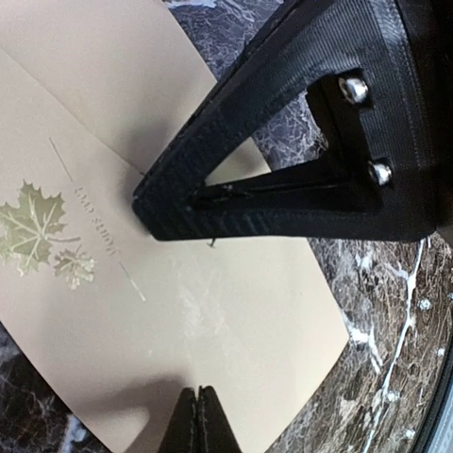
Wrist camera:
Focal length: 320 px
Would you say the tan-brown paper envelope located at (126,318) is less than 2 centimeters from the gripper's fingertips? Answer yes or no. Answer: No.
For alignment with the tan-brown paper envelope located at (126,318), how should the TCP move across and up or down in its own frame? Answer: Left: 2.1 centimeters, then up: 2.6 centimeters.
